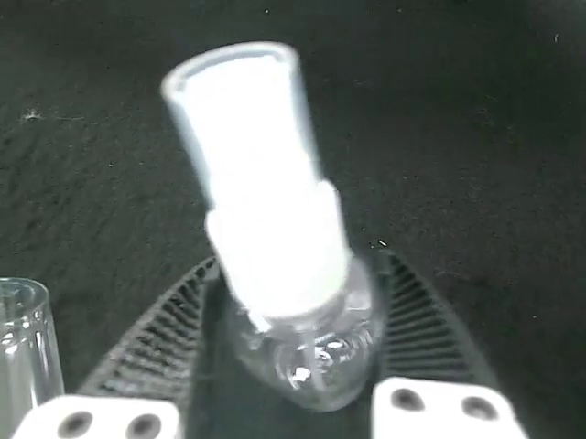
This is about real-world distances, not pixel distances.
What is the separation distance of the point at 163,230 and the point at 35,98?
0.511ft

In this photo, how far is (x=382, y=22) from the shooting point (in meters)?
0.282

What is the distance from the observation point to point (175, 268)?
0.682 ft

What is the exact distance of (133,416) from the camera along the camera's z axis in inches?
2.96

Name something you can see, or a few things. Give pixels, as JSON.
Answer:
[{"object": "capped bottle", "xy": [307, 367]}]

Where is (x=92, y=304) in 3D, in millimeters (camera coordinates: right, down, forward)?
(-96, 44, 204)

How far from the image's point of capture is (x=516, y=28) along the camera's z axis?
10.36 inches

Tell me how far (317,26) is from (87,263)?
21.2cm

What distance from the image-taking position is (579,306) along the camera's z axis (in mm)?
181

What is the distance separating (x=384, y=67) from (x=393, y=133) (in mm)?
53

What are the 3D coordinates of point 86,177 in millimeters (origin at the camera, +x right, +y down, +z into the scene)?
(-118, -21, 245)

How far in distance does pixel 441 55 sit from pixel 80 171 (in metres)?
0.232

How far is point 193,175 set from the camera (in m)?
0.236

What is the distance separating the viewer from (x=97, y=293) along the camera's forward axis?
0.677ft

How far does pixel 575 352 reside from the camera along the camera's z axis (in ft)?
0.566

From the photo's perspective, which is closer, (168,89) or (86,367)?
(86,367)

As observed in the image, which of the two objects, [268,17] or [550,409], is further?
[268,17]
